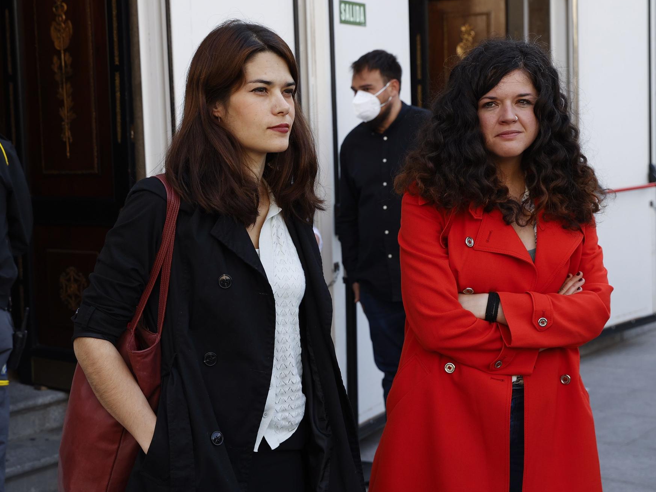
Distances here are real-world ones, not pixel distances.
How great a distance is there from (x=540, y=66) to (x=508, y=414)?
96 cm

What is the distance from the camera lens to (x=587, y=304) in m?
2.27

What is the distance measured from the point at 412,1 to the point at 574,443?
5329 millimetres

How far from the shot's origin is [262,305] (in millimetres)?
1777

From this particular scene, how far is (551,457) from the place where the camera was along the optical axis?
2.20 m

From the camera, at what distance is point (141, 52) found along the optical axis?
12.5 ft

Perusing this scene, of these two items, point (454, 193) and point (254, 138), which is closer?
point (254, 138)

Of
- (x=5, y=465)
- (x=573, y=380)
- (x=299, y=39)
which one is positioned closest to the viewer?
(x=573, y=380)

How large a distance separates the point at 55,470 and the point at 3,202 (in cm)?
150

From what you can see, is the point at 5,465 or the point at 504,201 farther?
the point at 5,465

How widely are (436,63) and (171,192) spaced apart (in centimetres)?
567

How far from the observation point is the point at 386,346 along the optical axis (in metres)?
4.29

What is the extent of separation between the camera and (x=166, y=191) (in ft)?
5.65

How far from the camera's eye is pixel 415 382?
2.26m

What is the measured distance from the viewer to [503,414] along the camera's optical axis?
2.17 meters

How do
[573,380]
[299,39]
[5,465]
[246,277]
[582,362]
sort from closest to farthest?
1. [246,277]
2. [573,380]
3. [5,465]
4. [299,39]
5. [582,362]

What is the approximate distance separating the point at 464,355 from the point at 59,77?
331 centimetres

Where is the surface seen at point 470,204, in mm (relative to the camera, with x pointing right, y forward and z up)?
(385, 2270, 111)

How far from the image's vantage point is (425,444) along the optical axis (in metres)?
2.23

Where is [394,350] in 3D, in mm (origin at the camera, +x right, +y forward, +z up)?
(336, 4277, -534)

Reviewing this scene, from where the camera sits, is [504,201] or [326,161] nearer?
[504,201]

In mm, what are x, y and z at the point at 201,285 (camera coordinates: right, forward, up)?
(-260, 1713, -80)

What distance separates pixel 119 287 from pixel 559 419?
1.22 m
